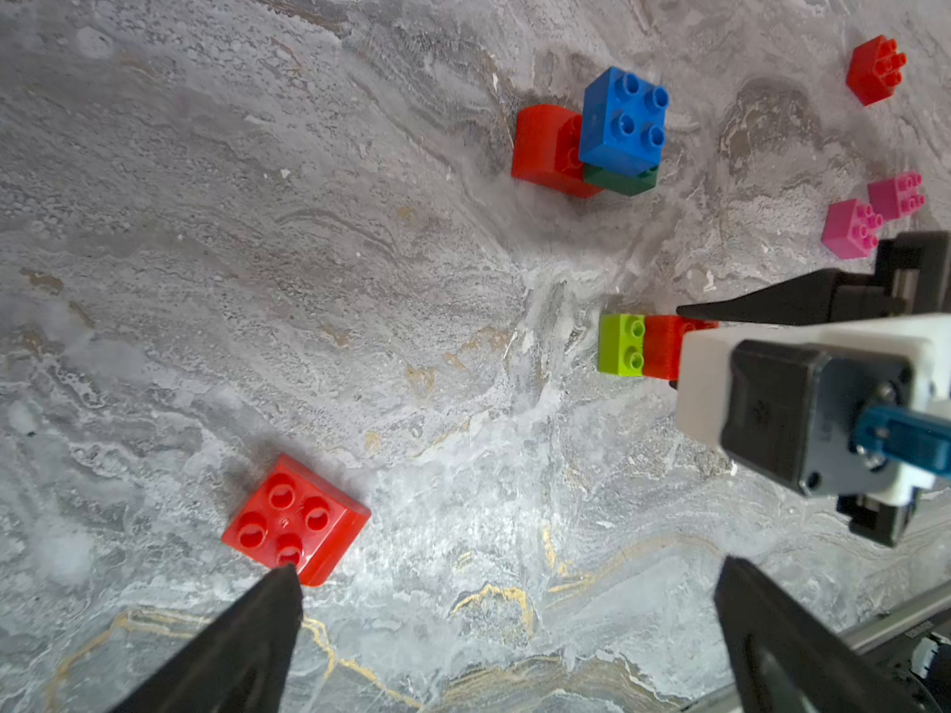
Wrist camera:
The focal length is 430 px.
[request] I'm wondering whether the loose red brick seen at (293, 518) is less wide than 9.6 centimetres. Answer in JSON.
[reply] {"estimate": true}
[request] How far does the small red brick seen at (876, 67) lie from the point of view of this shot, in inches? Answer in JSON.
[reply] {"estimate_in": 13.0}
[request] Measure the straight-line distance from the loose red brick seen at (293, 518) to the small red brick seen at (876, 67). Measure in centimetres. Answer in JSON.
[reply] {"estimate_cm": 47.3}
